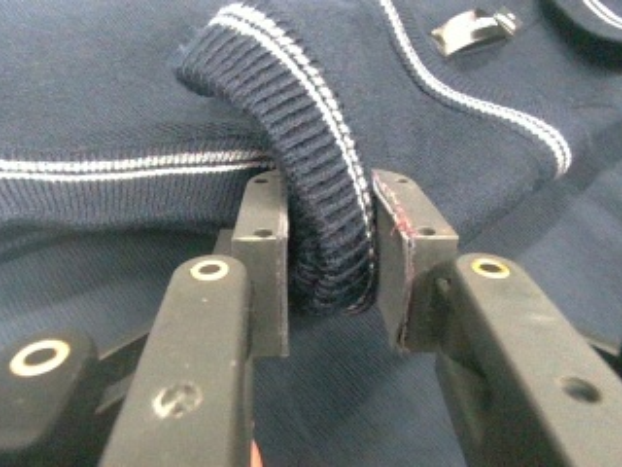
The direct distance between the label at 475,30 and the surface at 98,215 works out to 187 millimetres.
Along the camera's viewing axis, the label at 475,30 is 203 millimetres out.
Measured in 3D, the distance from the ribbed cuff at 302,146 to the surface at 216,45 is 33 millimetres.
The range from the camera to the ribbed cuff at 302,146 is 99 millimetres.
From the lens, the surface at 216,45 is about 101 millimetres away.
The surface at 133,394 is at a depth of 51 millimetres.
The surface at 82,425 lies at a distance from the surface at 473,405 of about 61 millimetres.
